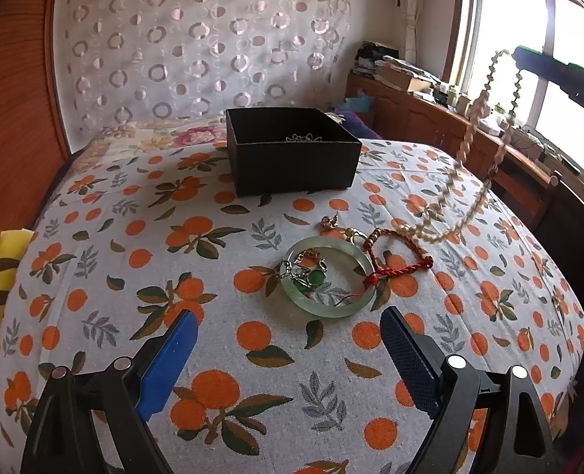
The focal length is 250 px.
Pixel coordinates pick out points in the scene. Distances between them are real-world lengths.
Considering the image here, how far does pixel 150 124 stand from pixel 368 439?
1435 millimetres

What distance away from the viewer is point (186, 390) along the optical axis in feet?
0.374

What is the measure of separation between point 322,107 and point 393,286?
2.220 meters

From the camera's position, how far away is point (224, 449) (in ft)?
0.303

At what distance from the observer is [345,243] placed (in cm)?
20.5

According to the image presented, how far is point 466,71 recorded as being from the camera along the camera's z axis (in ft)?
4.270

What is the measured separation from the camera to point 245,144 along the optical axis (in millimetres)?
205

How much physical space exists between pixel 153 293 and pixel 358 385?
0.150 metres

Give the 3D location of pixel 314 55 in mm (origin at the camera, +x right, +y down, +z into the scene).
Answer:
(188, -1501, 1684)

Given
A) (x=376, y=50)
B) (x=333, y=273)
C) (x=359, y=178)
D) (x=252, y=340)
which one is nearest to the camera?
(x=252, y=340)

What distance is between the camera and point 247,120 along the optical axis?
303 mm

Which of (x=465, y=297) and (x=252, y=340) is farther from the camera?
(x=465, y=297)

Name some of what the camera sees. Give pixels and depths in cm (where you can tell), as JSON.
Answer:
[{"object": "bedspread", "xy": [167, 251], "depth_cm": 18.7}, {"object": "green pendant", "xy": [311, 277], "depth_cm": 17.9}, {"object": "pearl necklace", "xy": [466, 145]}, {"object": "red cord bracelet", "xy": [397, 269]}, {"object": "jade bangle", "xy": [358, 257]}, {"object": "black box", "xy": [290, 157], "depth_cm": 22.7}]

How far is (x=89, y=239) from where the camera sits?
0.184 meters

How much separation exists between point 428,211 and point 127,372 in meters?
0.305

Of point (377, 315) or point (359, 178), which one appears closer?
point (377, 315)

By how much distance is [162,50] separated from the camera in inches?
50.76

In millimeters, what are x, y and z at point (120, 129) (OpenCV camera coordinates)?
(-876, -562, 985)
